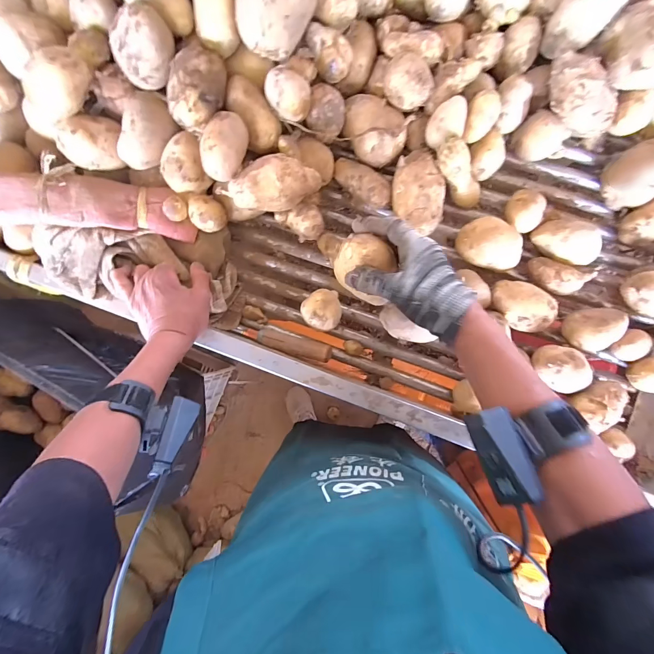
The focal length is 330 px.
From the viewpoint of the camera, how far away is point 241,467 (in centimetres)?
132.4

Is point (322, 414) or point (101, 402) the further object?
point (322, 414)

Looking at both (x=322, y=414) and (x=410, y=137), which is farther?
(x=322, y=414)

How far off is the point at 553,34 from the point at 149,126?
19.78 inches

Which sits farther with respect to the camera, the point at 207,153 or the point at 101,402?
the point at 207,153

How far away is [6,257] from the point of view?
46.7 cm

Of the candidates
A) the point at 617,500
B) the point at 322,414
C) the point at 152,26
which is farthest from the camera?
the point at 322,414

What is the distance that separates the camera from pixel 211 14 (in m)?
0.354

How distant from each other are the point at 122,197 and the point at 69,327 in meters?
0.474

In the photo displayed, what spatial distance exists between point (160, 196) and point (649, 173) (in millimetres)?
616

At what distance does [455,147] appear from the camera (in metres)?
0.394

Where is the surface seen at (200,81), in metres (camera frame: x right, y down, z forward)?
(-0.137, -0.265, 0.358)

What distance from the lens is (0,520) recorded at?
0.193 m

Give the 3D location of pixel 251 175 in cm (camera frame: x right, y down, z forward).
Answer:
(-8.8, -17.8, 38.7)

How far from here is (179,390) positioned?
82.1 cm

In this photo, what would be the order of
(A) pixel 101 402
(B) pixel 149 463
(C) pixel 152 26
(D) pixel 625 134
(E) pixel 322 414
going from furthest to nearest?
(E) pixel 322 414 → (B) pixel 149 463 → (D) pixel 625 134 → (C) pixel 152 26 → (A) pixel 101 402

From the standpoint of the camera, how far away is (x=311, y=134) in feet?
1.395

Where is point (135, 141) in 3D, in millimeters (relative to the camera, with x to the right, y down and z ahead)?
(-230, -223, 397)

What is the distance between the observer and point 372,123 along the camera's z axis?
415 mm

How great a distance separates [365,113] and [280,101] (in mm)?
112

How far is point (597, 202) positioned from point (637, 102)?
11.3cm

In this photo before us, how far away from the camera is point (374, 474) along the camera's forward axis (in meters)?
0.334

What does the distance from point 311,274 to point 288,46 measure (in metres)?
0.260
